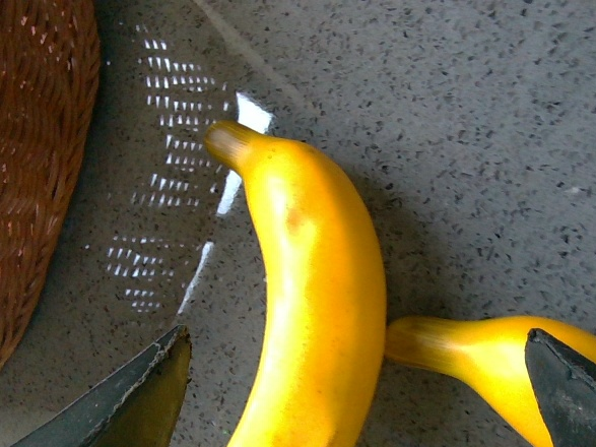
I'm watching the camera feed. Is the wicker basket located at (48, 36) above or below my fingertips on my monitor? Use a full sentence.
In the image, the wicker basket located at (48, 36) is above the fingertips.

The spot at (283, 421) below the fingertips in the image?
Yes.

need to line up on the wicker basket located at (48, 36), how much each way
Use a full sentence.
In the wrist camera view, aligning the jaws with the wicker basket takes a move of 12.2 cm left and 6.3 cm up.

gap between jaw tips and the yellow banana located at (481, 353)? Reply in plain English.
Distance from the fingertips to the yellow banana located at (481, 353): 4.3 cm.

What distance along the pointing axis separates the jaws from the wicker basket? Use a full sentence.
In the pointing direction, the distance still to close between the jaws and the wicker basket is 11.0 cm.

